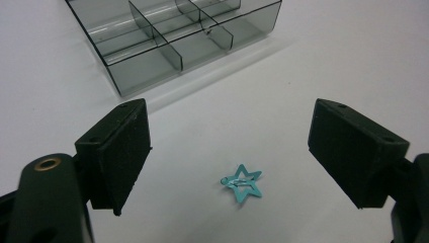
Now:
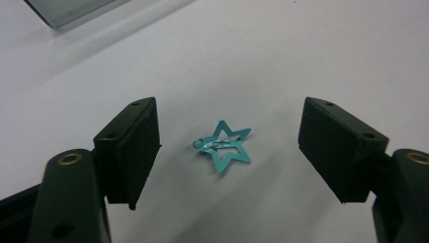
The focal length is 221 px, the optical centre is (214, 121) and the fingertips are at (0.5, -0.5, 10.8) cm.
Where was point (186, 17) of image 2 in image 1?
[213, 92]
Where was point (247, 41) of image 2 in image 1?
[257, 109]
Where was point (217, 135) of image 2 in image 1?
[237, 175]
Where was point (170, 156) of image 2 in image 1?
[202, 189]
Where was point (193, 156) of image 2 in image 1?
[220, 190]
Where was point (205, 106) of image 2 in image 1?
[228, 154]
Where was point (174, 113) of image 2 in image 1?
[204, 159]
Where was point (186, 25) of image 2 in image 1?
[213, 97]
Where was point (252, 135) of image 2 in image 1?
[262, 176]
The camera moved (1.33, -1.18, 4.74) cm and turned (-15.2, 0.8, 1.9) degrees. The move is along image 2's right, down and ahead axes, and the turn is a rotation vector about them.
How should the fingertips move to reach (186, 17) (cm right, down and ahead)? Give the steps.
Same point in image 1: (213, 92)
Lens distortion: small
With the camera's turn undone = (213, 92) rotated by (15.2, -0.8, -1.9) degrees = (208, 29)
Shift in x = 208 − 186 = 22 px
Pixels from centre = 208 − 214 = -6 px
Depth = (focal length × move right − pixels from centre × move ahead) ÷ shift = (221 × 1.33 − (-6) × 4.74) ÷ 22 = (293.93 − (-28.44)) ÷ 22 = 322.37 ÷ 22 = 14.7 cm
Right of the camera = (x − centre x) × depth ÷ focal length = (186 − 214) × 14.7 ÷ 221 = -1.9 cm
Down from the camera = (y − centre y) × depth ÷ focal length = (17 − 121) × 14.7 ÷ 221 = -6.9 cm
From the fingertips = (right, down, depth) − fingertips = (-1.9, -6.9, 14.7) − (0.5, -0.5, 10.8) = (-2.4, -6.4, 3.9) cm
Would closing now pinch that exact spot? no
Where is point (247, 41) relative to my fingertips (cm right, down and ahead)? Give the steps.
Same point in image 1: (257, 109)
Lens distortion: small
With the camera's turn undone = (257, 109) rotated by (15.2, -0.8, -1.9) degrees = (255, 47)
Shift in x = 255 − 247 = 8 px, too small to triangulate
Estimated depth ≈ 14.4 cm
Right of the camera = (x − centre x) × depth ÷ focal length = (247 − 214) × 14.4 ÷ 221 = 2.2 cm
Down from the camera = (y − centre y) × depth ÷ focal length = (41 − 121) × 14.4 ÷ 221 = -5.2 cm
From the fingertips = (right, down, depth) − fingertips = (2.2, -5.2, 14.4) − (0.5, -0.5, 10.8) = (1.7, -4.7, 3.6) cm
Would closing now pinch that exact spot? no
